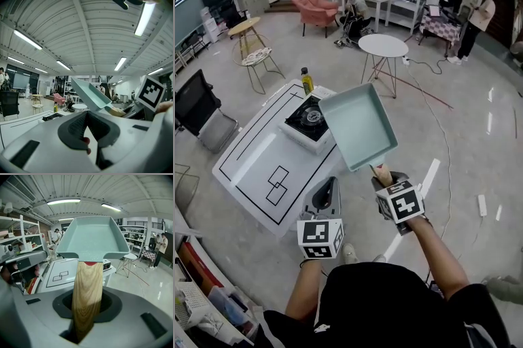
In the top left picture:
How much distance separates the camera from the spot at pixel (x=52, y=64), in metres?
Approximately 3.219 metres
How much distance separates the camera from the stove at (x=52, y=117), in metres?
Approximately 0.422 metres
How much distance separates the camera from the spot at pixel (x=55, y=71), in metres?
Approximately 4.441 metres
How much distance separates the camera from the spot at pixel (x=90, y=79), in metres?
Approximately 4.356 metres
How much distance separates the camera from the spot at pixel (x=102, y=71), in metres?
Approximately 4.093 metres
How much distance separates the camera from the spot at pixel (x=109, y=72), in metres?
Approximately 4.021 metres
